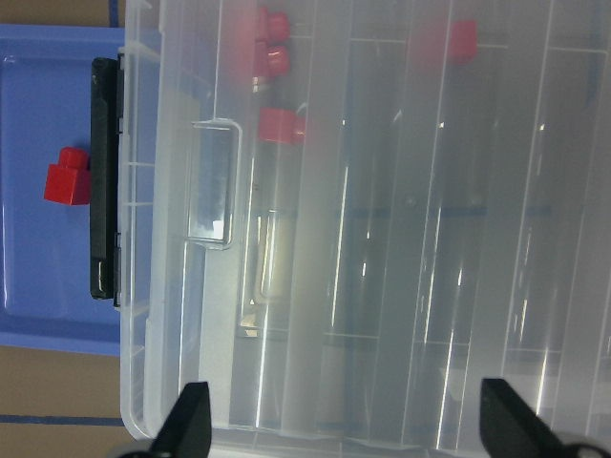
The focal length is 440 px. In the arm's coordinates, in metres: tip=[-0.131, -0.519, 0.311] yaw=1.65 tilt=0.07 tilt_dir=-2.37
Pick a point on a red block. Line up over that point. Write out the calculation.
Red block: at (69, 176)
Where the gripper would land: (335, 268)
Gap right in the picture: about -0.263 m
Gap up in the picture: about 0.098 m
Picture right, in the arm's axes = (cos(yaw), sin(yaw)) = (cos(1.65), sin(1.65)) = (-0.079, 0.997)
Picture up, in the arm's axes = (-sin(yaw), cos(yaw)) = (-0.997, -0.079)
Move = gap right * picture right + gap up * picture up = -0.263 * (-0.079, 0.997) + 0.098 * (-0.997, -0.079) = (-0.077, -0.270) m
New position = tip + move = (-0.131, -0.519) + (-0.077, -0.270) = (-0.208, -0.789) m
Distance to move = sqrt((-0.077)^2 + (-0.270)^2) = 0.281 m
Lined up before the move (within 0.02 m)? 0.281 >= 0.02, so no
